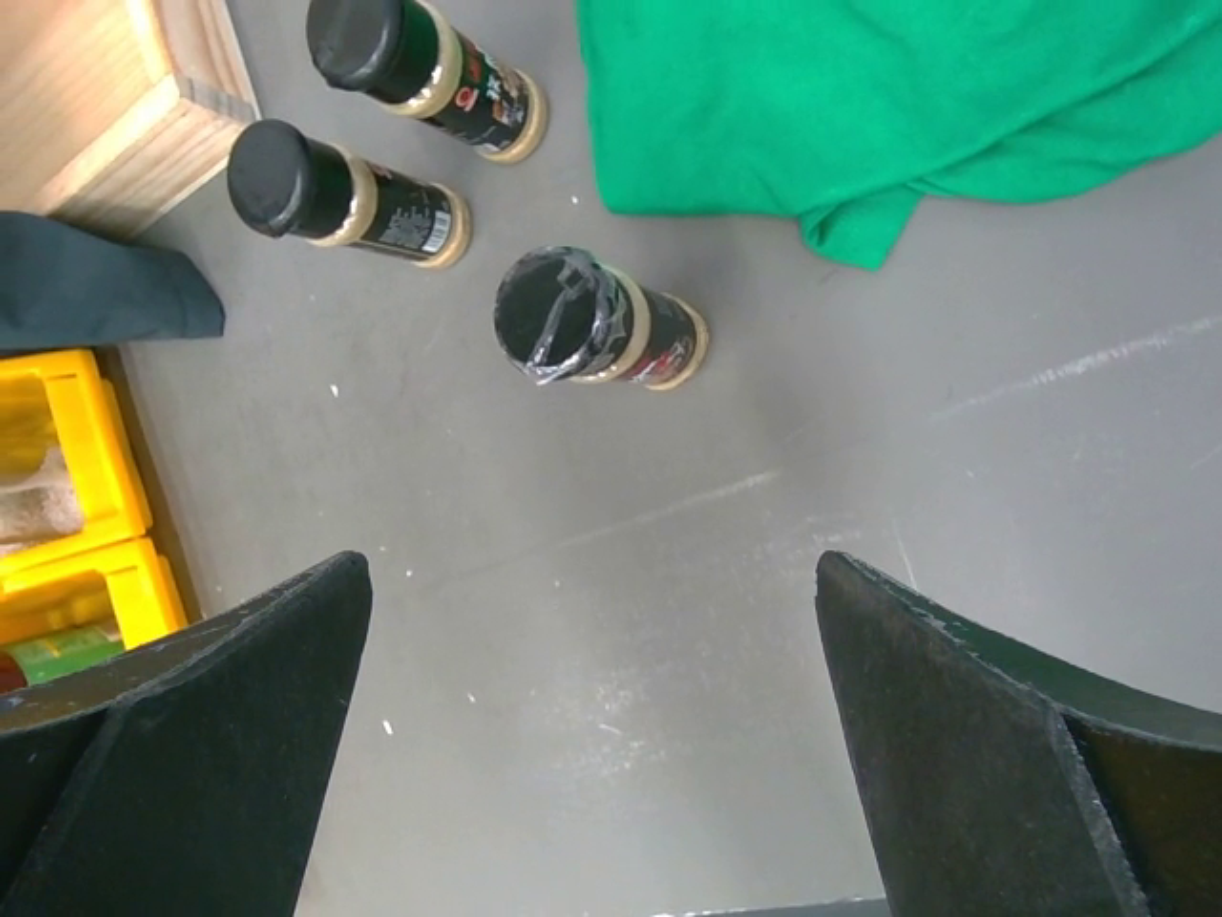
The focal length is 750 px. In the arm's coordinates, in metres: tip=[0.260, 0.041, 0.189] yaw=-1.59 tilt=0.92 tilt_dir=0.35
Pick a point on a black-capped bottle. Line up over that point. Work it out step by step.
Black-capped bottle: at (294, 186)
Going straight down, the gripper lands at: (783, 500)
Gap right in the picture ≈ -0.150 m
Gap up in the picture ≈ 0.115 m
Picture right, in the arm's axes = (cos(yaw), sin(yaw)) = (cos(-1.59), sin(-1.59)) = (-0.019, -1.000)
Picture up, in the arm's axes = (-sin(yaw), cos(yaw)) = (1.000, -0.019)
Move = gap right · picture right + gap up · picture up = -0.150 · (-0.019, -1.000) + 0.115 · (1.000, -0.019) = (0.118, 0.148) m
Target = tip + move = (0.260, 0.041) + (0.118, 0.148) = (0.378, 0.189) m
Distance to move = √(0.118² + 0.148²) = 0.189 m
Lined up to begin with (within 0.02 m)? 0.189 ≥ 0.02, so no
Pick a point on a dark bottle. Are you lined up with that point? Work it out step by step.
Dark bottle: at (575, 319)
Going straight down, the gripper lands at: (783, 500)
Gap right in the picture ≈ -0.038 m
Gap up in the picture ≈ 0.061 m
Picture right, in the arm's axes = (cos(yaw), sin(yaw)) = (cos(-1.59), sin(-1.59)) = (-0.019, -1.000)
Picture up, in the arm's axes = (-sin(yaw), cos(yaw)) = (1.000, -0.019)
Move = gap right · picture right + gap up · picture up = -0.038 · (-0.019, -1.000) + 0.061 · (1.000, -0.019) = (0.062, 0.037) m
Target = tip + move = (0.260, 0.041) + (0.062, 0.037) = (0.322, 0.078) m
Distance to move = √(0.062² + 0.037²) = 0.072 m
Lined up (within 0.02 m)? 0.072 ≥ 0.02, so no
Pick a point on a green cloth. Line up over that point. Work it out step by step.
Green cloth: at (825, 113)
Going straight down, the gripper lands at: (783, 500)
Gap right in the picture ≈ 0.020 m
Gap up in the picture ≈ 0.144 m
Picture right, in the arm's axes = (cos(yaw), sin(yaw)) = (cos(-1.59), sin(-1.59)) = (-0.019, -1.000)
Picture up, in the arm's axes = (-sin(yaw), cos(yaw)) = (1.000, -0.019)
Move = gap right · picture right + gap up · picture up = 0.020 · (-0.019, -1.000) + 0.144 · (1.000, -0.019) = (0.144, -0.023) m
Target = tip + move = (0.260, 0.041) + (0.144, -0.023) = (0.404, 0.018) m
Distance to move = √(0.144² + (-0.023)²) = 0.146 m
Lined up to begin with (within 0.02 m)? 0.146 ≥ 0.02, so no
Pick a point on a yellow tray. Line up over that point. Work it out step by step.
Yellow tray: at (121, 581)
Going straight down, the gripper lands at: (783, 500)
Gap right in the picture ≈ -0.371 m
Gap up in the picture ≈ -0.058 m
Picture right, in the arm's axes = (cos(yaw), sin(yaw)) = (cos(-1.59), sin(-1.59)) = (-0.019, -1.000)
Picture up, in the arm's axes = (-sin(yaw), cos(yaw)) = (1.000, -0.019)
Move = gap right · picture right + gap up · picture up = -0.371 · (-0.019, -1.000) + (-0.058) · (1.000, -0.019) = (-0.051, 0.372) m
Target = tip + move = (0.260, 0.041) + (-0.051, 0.372) = (0.209, 0.413) m
Distance to move = √((-0.051)² + 0.372²) = 0.375 m
Lined up to begin with (within 0.02 m)? 0.375 ≥ 0.02, so no
